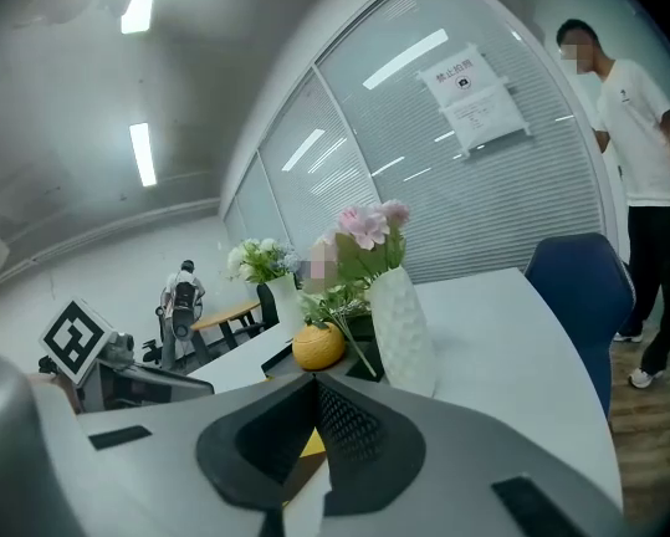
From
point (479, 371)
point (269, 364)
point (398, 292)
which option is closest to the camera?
point (398, 292)

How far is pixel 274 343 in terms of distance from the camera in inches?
25.76

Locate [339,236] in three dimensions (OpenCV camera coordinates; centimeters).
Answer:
(0.6, -3.7, 21.7)

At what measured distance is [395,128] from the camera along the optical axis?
900 millimetres

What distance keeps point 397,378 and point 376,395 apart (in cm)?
19.3

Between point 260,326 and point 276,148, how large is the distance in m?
1.70

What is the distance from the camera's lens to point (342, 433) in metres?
0.07

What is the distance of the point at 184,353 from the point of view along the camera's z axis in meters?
2.60

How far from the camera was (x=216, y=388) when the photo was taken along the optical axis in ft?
1.36

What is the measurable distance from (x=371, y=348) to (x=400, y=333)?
0.11 meters

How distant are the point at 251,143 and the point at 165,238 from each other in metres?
2.61

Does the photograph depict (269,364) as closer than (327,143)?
Yes

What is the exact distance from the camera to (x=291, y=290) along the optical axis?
471 mm

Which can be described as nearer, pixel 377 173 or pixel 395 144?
pixel 395 144

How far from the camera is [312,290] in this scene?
257 mm

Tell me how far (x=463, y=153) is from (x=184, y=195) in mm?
4248

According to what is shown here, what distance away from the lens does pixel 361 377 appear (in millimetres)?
264

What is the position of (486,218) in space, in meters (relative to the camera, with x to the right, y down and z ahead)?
(0.715, -0.243, 0.760)

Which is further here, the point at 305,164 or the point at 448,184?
the point at 305,164

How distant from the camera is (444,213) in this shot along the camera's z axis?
35.23 inches

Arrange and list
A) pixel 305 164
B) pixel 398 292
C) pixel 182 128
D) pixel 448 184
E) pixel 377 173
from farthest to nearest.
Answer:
pixel 182 128 > pixel 305 164 > pixel 377 173 > pixel 448 184 > pixel 398 292

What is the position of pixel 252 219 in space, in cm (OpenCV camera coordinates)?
(-114.4, -70.7, 246.7)

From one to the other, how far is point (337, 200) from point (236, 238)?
2.59 meters
